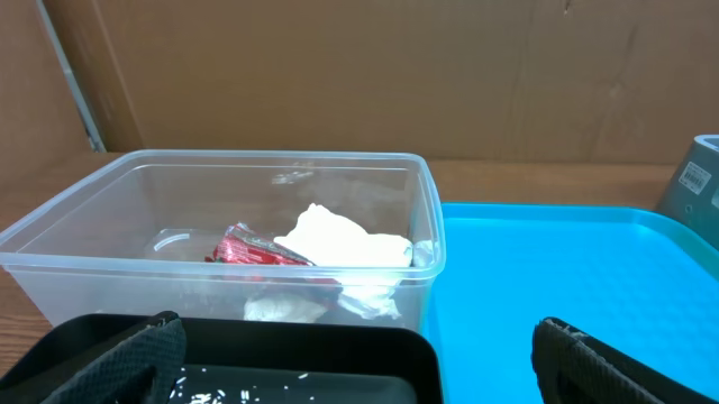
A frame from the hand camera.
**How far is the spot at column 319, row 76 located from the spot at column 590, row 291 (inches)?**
I get 18.2 inches.

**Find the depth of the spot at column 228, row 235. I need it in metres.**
The camera is 0.339 metres from the spot at column 228, row 235.

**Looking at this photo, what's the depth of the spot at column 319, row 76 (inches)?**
Somewhere near 22.6 inches.

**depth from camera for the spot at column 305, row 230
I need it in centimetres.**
It's roughly 37.0 centimetres from the lens.

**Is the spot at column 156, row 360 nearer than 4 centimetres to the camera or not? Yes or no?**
No.

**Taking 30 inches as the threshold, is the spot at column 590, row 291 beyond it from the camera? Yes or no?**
No.

